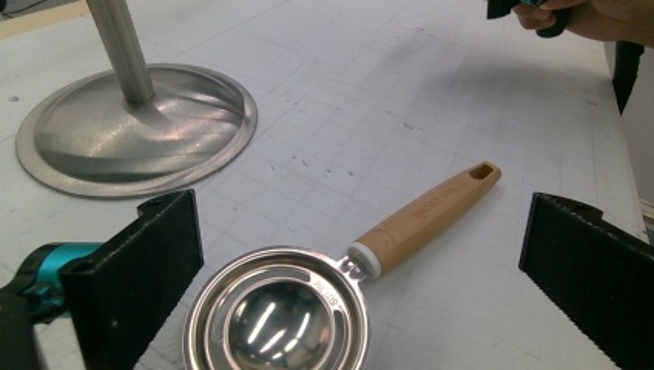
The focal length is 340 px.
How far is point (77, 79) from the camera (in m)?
0.256
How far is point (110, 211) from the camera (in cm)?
17.7
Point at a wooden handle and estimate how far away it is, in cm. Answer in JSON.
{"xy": [395, 238], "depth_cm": 16.0}
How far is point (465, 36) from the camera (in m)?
0.398
